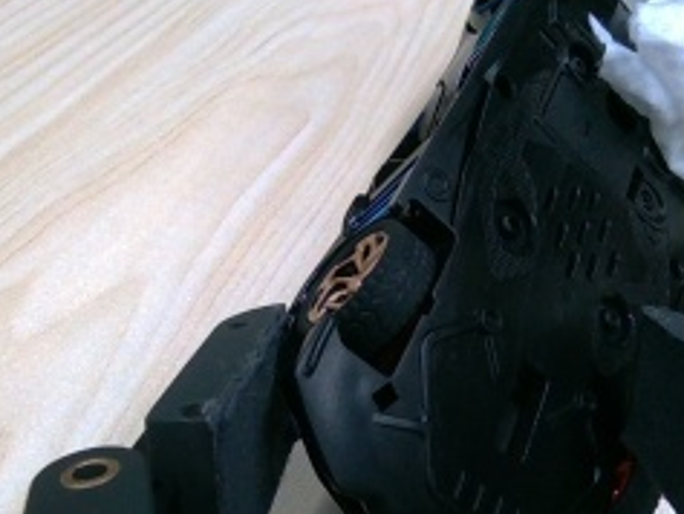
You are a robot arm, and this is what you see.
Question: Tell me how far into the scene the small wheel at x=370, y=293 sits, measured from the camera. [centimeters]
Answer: About 8 cm

